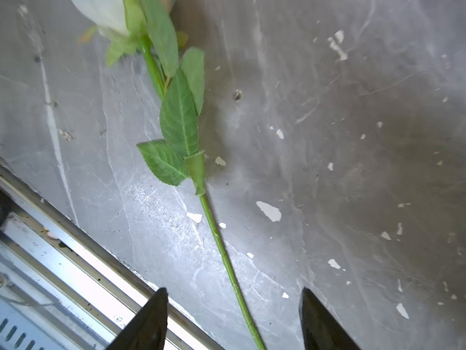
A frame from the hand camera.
Input: In this image, how far are the gripper's fingertips from the green stem located at (251, 326), in centimetres?
Output: 12.9
